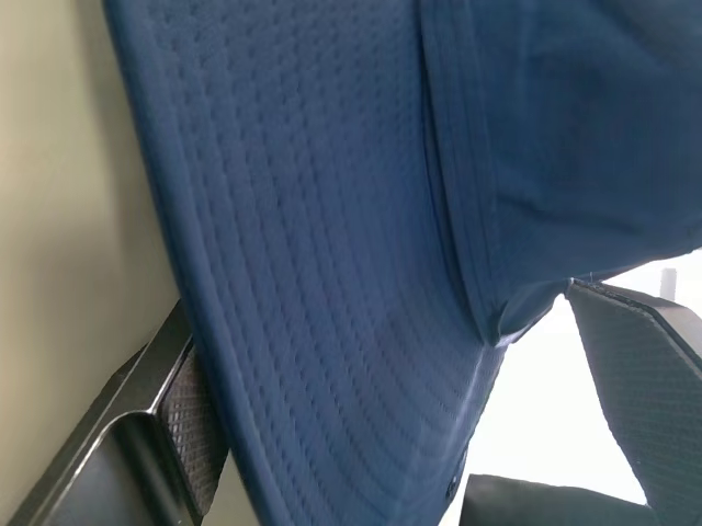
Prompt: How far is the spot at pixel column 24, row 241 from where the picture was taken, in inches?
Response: 2.5 inches

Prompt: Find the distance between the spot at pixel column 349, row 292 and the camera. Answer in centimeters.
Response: 9.4 centimeters

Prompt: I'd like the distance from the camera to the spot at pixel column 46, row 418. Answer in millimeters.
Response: 65 millimeters

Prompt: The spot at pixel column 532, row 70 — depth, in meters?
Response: 0.128 meters

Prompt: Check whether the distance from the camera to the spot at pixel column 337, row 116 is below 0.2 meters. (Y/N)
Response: Y

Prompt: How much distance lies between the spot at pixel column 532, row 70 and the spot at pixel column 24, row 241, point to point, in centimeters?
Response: 13.3 centimeters

